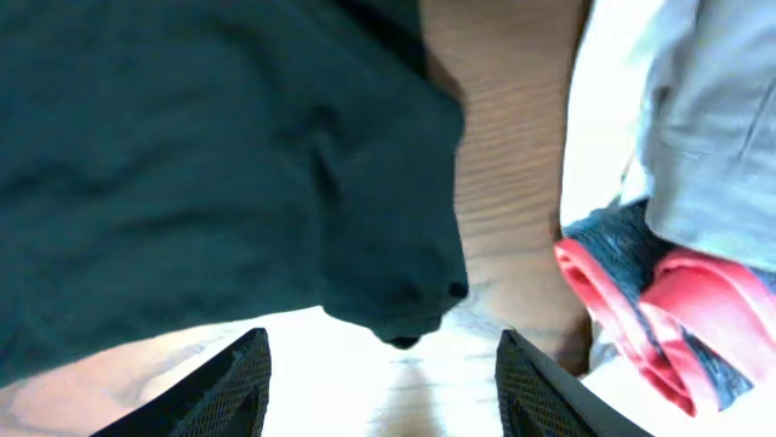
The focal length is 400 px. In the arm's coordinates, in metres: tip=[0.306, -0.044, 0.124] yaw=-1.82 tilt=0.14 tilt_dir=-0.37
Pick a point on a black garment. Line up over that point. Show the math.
Black garment: at (230, 131)
Spot straight below the gripper: (381, 211)
Gap right in the picture ~ -0.082 m
Gap up in the picture ~ 0.044 m
Picture right, in the arm's axes = (cos(yaw), sin(yaw)) = (cos(-1.82), sin(-1.82)) = (-0.247, -0.969)
Picture up, in the arm's axes = (-sin(yaw), cos(yaw)) = (0.969, -0.247)
Move = gap right * picture right + gap up * picture up = -0.082 * (-0.247, -0.969) + 0.044 * (0.969, -0.247) = (0.063, 0.069) m
Target = tip + move = (0.306, -0.044) + (0.063, 0.069) = (0.369, 0.025) m
Length of the move = sqrt(0.063**2 + 0.069**2) = 0.093 m
Lined up before moving (within 0.02 m)? 0.093 >= 0.02, so no
